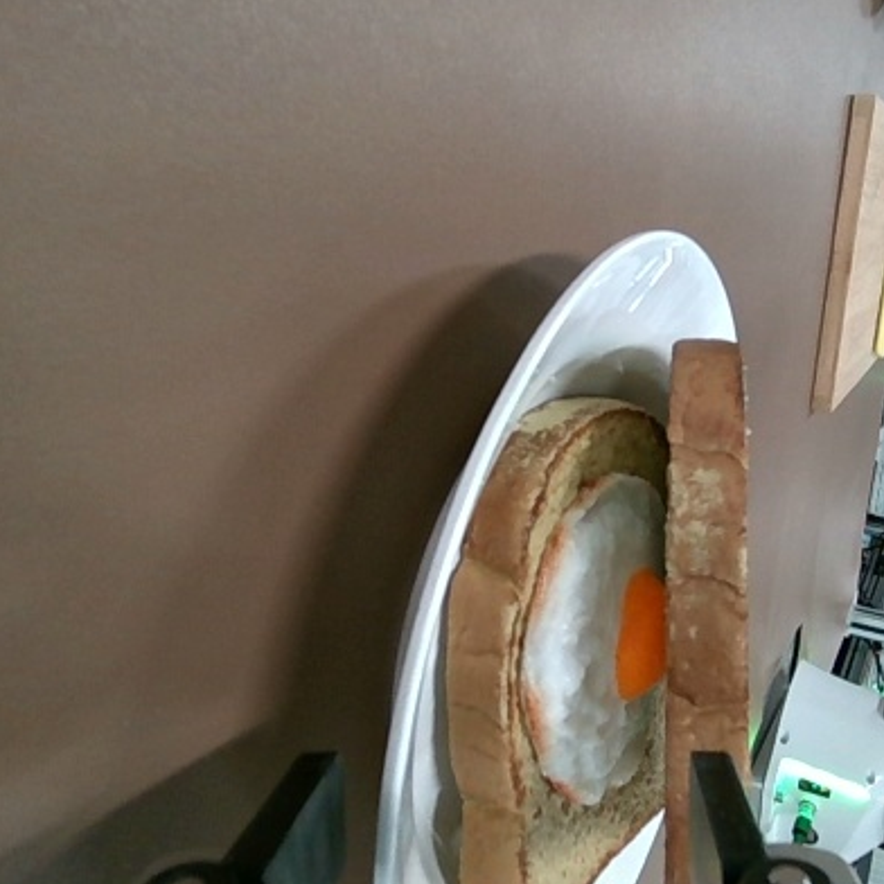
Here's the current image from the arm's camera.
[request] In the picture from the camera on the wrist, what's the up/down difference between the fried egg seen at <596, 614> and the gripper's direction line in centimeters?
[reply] Up 1.9 cm
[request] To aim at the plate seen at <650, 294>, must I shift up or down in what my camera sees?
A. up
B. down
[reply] A
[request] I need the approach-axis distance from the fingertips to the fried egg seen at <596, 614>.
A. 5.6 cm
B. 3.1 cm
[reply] A
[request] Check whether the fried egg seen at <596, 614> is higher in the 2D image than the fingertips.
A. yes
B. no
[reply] A
